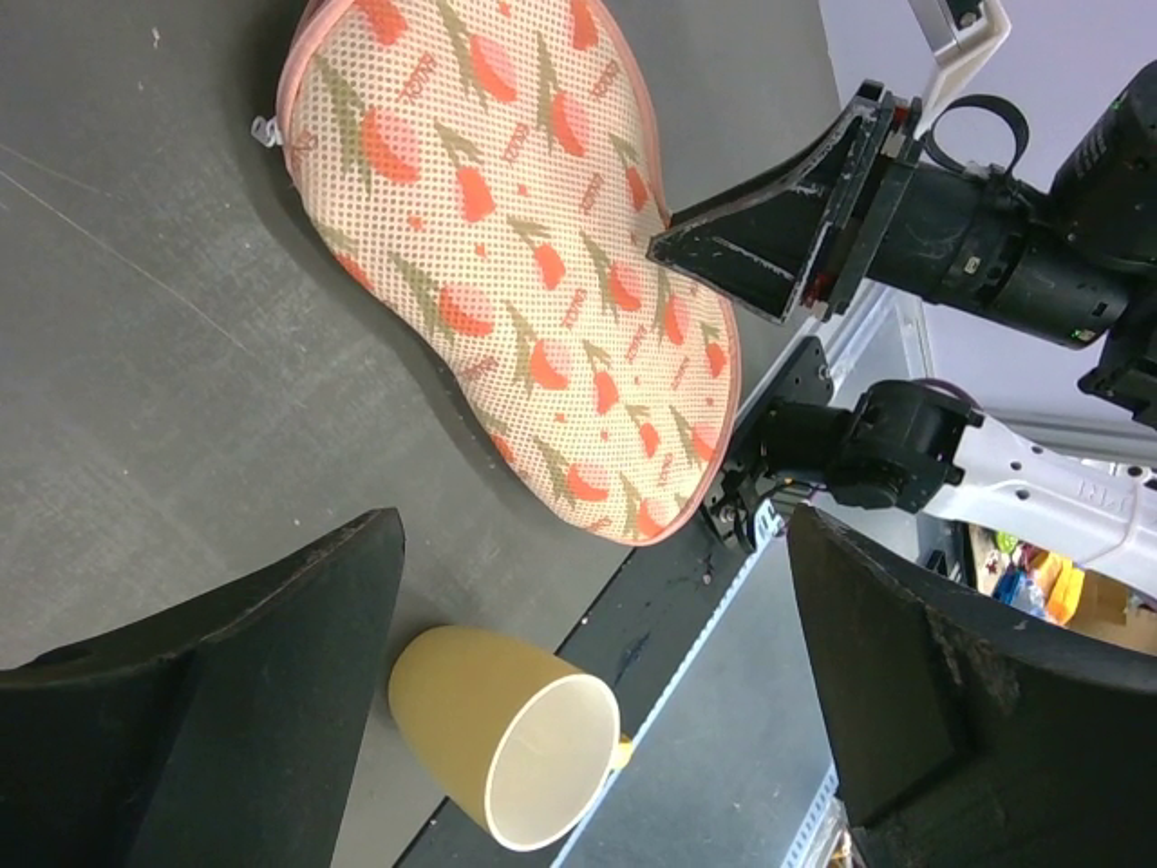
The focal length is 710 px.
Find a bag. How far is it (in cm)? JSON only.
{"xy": [467, 140], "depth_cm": 29.9}
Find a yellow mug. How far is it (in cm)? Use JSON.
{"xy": [503, 713], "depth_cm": 30.0}
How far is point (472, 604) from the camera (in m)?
0.401
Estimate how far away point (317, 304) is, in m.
0.314
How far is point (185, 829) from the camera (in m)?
0.073
